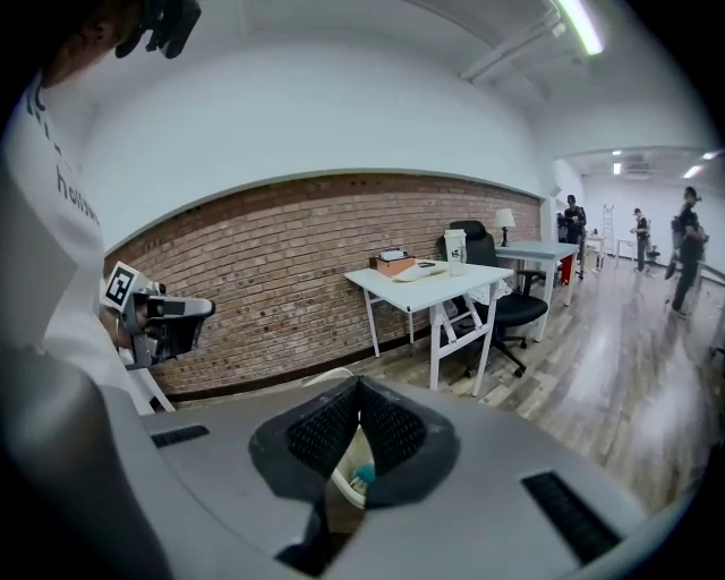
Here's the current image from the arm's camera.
The distance between the lens and the spot at (320,314) is 124 cm.
Of the two, the spot at (346,182) and the spot at (346,349), the farther is the spot at (346,349).
Of the spot at (493,284) and the spot at (489,176), the lower depth value goes to the spot at (493,284).
